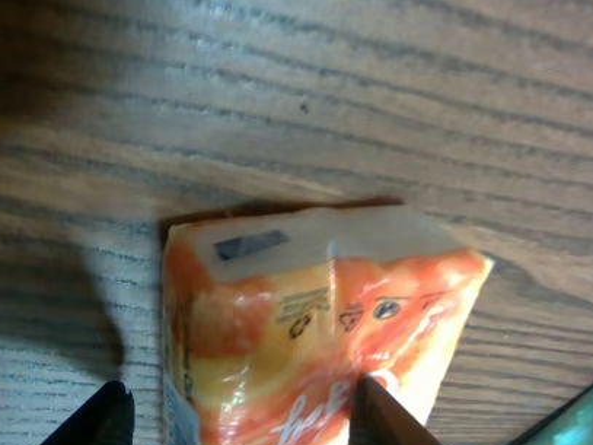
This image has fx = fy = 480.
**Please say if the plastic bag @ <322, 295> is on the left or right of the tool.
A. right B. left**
A

